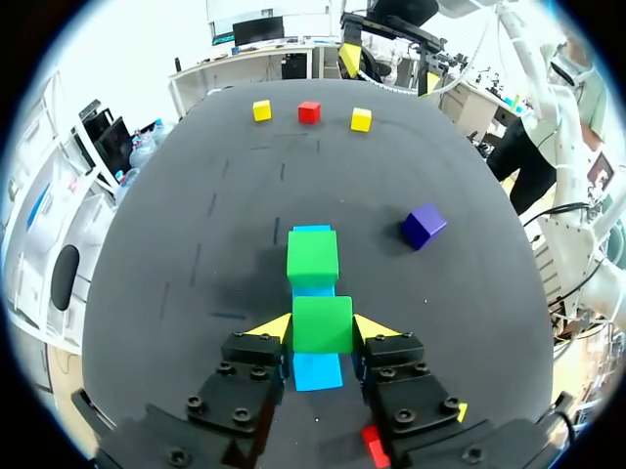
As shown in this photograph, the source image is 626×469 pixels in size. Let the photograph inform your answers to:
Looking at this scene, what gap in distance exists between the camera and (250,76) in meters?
2.081

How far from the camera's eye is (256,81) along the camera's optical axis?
85.37 inches

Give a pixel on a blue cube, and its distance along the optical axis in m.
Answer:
(318,371), 0.112 m

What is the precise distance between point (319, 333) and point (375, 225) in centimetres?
14.2

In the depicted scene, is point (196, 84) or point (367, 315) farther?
point (196, 84)

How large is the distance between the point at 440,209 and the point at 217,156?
0.323 meters

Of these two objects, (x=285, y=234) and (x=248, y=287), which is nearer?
(x=248, y=287)

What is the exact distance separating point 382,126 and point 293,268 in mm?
329

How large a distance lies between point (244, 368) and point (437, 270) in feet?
0.620

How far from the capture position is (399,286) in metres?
0.174

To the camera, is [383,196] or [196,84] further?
[196,84]

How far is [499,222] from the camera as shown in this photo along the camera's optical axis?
0.724 ft

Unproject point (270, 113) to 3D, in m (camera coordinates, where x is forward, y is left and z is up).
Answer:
(0.321, 0.096, 0.231)

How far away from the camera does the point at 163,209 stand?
215mm

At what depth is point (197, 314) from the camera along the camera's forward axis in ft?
0.502

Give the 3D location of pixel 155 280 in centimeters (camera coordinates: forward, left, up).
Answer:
(16.5, 18.1, -4.5)

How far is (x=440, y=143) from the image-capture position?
314mm

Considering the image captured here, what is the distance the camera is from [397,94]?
0.450 metres
